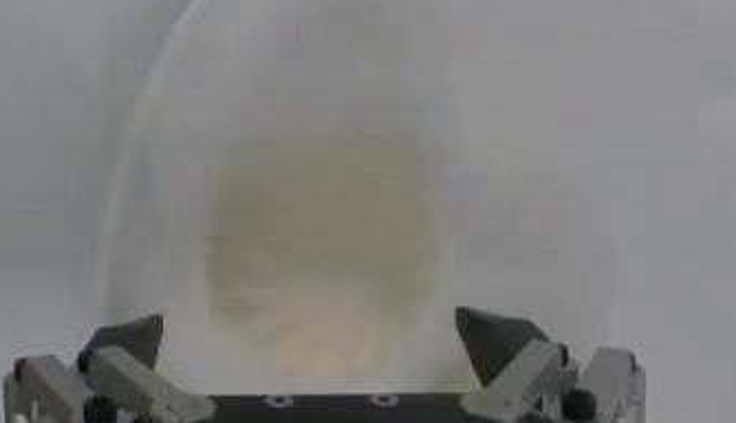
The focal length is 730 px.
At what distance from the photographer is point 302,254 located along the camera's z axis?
26.0 cm

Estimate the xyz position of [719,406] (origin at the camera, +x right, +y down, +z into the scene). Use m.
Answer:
(0.142, 0.079, 0.320)

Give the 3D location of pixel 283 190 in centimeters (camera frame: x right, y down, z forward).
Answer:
(-3.0, -0.7, 25.3)

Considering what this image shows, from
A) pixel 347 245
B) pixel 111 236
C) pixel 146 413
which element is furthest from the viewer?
pixel 347 245

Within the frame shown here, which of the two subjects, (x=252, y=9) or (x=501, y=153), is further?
(x=501, y=153)

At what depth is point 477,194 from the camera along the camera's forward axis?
0.282 metres

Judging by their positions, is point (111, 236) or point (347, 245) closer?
point (111, 236)

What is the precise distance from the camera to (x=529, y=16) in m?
0.279

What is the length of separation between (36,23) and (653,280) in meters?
0.255

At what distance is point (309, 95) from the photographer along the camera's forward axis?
25.2 cm

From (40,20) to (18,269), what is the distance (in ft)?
0.277

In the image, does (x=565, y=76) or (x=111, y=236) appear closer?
(x=111, y=236)

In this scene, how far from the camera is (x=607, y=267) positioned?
11.92 inches

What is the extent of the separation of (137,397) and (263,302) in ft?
0.326

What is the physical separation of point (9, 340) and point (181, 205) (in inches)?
2.96

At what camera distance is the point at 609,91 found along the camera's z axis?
295mm

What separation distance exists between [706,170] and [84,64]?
246 millimetres

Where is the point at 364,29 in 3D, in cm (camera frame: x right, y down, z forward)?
(-0.2, -6.4, 25.5)

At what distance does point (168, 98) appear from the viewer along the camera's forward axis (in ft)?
0.731

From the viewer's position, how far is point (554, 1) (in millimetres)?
281

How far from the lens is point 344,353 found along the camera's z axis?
0.269 m

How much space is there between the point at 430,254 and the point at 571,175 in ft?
0.215

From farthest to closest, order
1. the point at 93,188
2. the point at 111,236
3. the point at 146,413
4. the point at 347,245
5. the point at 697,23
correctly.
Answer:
the point at 697,23
the point at 347,245
the point at 93,188
the point at 111,236
the point at 146,413
